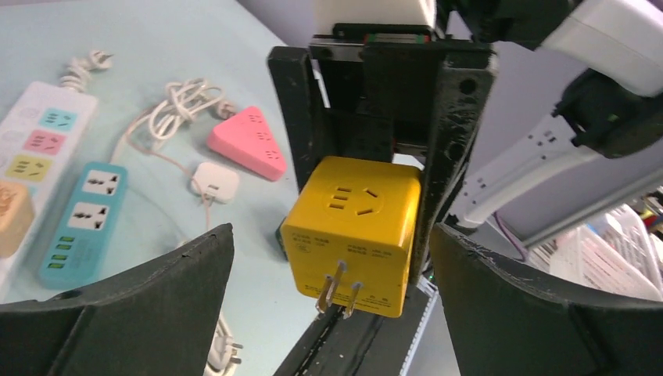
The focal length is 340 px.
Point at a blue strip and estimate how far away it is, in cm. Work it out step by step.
Position in the image: (82, 223)
Edges: (62, 218), (109, 238)
Span in the image = sqrt((109 - 62)^2 + (238 - 218)^2) = 51 px
Actual span ≈ 5.5 cm
Distance = focal length * actual span / span in the image = 340 * 5.5 / 51 = 36.7 cm
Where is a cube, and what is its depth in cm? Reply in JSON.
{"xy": [356, 231], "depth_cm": 14.9}
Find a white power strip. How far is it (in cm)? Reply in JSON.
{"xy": [39, 141], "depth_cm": 41.5}
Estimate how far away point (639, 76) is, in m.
0.31
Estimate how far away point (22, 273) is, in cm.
35.8
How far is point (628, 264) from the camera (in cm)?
83.5
